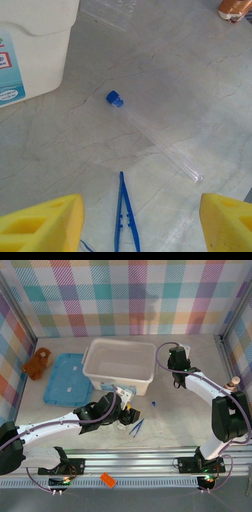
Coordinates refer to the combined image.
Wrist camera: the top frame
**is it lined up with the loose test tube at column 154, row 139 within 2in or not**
No

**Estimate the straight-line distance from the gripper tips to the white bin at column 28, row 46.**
It's 14.5cm.

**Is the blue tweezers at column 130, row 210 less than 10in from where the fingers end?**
Yes

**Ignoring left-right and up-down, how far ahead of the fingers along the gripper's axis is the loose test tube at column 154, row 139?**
Approximately 16.7cm.

